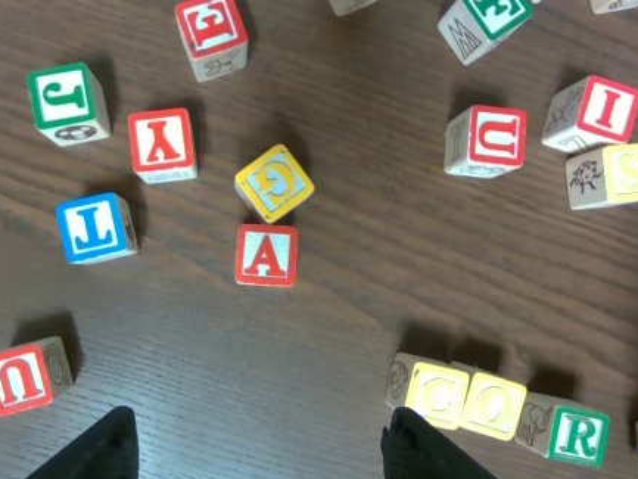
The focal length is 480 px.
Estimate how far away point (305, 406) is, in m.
0.270
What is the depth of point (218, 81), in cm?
27.1
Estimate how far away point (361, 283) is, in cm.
27.3
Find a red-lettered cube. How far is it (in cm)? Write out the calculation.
Position in the image: (161, 130)
Edge pixels: (157, 111), (166, 180)
Size in the image = √((166 - 157)² + (180 - 111)²) = 70 px
Real size ≈ 3.4 cm
Distance = focal length · real size / size in the image = 480 · 3.4 / 70 = 23.3 cm
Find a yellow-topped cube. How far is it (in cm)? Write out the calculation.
Position in the image: (273, 182)
Edge pixels: (248, 204), (300, 165)
Size in the image = √((300 - 248)² + (204 - 165)²) = 65 px
Real size ≈ 3.3 cm
Distance = focal length · real size / size in the image = 480 · 3.3 / 65 = 24.4 cm
